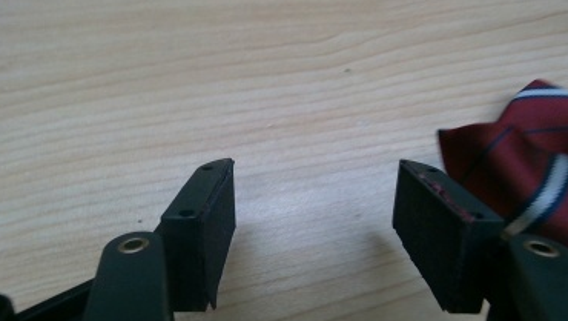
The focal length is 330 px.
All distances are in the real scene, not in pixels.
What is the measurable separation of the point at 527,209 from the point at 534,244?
0.04 metres

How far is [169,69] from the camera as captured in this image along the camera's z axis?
155 millimetres

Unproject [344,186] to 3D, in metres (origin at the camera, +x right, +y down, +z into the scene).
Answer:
(0.023, 0.010, 0.126)

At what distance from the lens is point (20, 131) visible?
138mm

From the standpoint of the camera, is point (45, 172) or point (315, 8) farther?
point (315, 8)

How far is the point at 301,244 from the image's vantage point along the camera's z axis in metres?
0.12

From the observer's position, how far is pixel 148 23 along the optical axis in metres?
0.17

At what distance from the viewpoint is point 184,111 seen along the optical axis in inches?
5.65

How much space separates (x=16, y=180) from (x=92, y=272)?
0.168 feet

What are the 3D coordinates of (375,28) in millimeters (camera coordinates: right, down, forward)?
(47, -67, 171)

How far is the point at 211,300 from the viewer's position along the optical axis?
0.242ft

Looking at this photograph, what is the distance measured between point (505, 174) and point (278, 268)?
78 mm

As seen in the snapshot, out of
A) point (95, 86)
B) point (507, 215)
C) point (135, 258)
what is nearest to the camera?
point (135, 258)

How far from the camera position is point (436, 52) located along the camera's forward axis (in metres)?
0.16

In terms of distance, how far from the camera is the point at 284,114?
142 mm

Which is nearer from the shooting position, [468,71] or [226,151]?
[226,151]

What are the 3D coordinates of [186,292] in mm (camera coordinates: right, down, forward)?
(-21, 29, 72)

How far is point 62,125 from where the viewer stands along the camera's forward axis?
139 mm

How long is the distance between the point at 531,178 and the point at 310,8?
0.13m

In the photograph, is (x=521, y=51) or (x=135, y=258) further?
(x=521, y=51)

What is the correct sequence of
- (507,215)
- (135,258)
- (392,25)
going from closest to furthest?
(135,258) < (507,215) < (392,25)

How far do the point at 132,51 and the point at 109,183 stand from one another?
0.234ft

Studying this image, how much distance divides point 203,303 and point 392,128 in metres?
0.10
